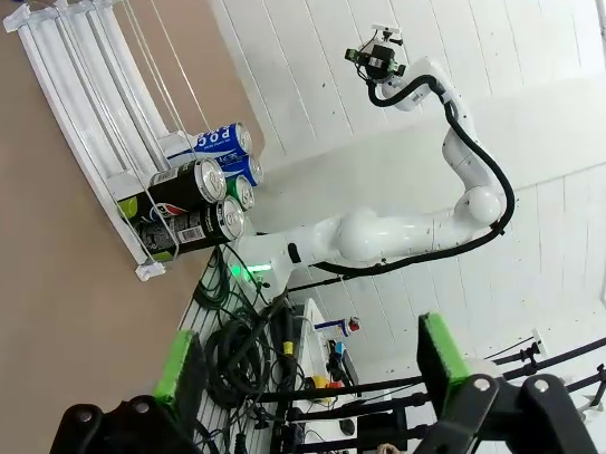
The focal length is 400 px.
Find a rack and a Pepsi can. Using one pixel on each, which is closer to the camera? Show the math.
Rack: pixel (118, 136), depth ≈ 50.5 cm
Pepsi can: pixel (225, 144), depth ≈ 58.2 cm
Comparison: 50.5 < 58.2
Answer: rack
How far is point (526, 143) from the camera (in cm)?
191.6
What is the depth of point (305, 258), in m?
1.060
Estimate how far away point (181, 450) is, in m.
0.082
